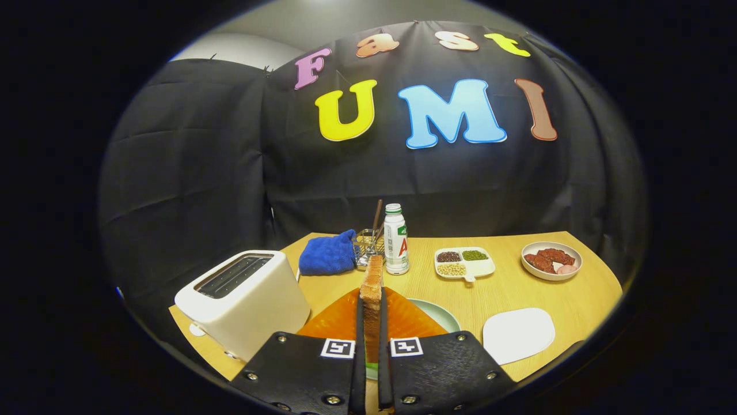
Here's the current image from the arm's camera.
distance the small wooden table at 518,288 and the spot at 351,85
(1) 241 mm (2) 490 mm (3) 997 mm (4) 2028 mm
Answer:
(3) 997 mm
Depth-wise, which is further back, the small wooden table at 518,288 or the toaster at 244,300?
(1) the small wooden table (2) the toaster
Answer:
(1) the small wooden table
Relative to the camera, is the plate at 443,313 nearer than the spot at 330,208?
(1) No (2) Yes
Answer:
(2) Yes
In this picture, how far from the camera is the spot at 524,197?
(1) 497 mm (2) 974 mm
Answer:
(1) 497 mm
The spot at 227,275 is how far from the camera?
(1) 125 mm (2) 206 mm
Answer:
(2) 206 mm
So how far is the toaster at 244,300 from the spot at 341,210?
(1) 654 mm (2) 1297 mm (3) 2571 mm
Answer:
(1) 654 mm
